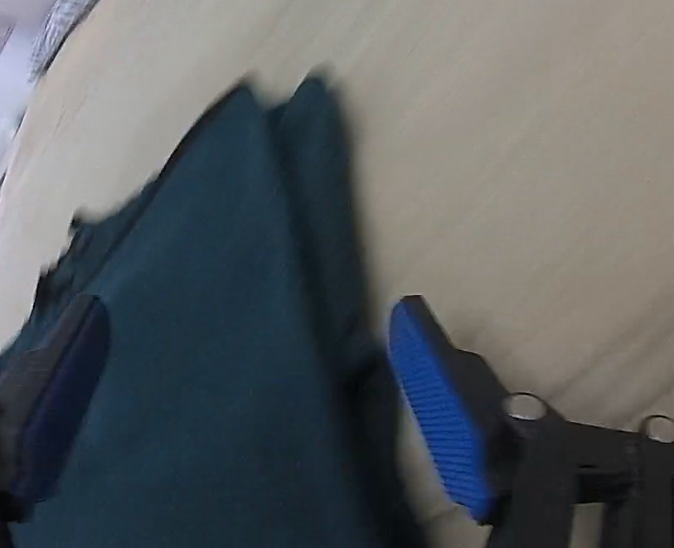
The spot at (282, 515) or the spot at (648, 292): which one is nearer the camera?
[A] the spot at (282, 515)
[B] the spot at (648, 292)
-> [B] the spot at (648, 292)
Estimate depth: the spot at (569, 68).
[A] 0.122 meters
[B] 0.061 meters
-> [A] 0.122 meters
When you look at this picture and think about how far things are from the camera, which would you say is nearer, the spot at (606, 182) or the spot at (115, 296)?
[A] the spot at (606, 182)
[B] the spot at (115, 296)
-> [A] the spot at (606, 182)
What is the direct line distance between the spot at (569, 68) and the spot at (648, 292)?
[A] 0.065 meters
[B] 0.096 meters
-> [A] 0.065 meters
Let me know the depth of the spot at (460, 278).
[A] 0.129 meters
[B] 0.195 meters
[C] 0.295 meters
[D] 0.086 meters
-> [A] 0.129 meters
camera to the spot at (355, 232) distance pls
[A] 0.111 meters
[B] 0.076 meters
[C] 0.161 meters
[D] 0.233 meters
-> [C] 0.161 meters
